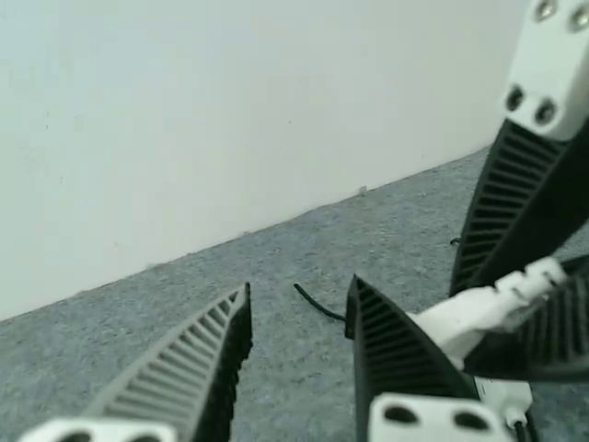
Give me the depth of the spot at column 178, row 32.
0.435 meters.
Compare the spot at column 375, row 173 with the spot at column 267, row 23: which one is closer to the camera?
The spot at column 267, row 23.
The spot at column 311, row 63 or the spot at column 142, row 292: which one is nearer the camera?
The spot at column 142, row 292.
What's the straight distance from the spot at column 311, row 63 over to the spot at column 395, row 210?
0.217 meters.
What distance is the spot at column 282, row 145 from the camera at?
0.551 meters.
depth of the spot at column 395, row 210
0.514 meters.
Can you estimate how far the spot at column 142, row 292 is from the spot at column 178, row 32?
0.275 meters.
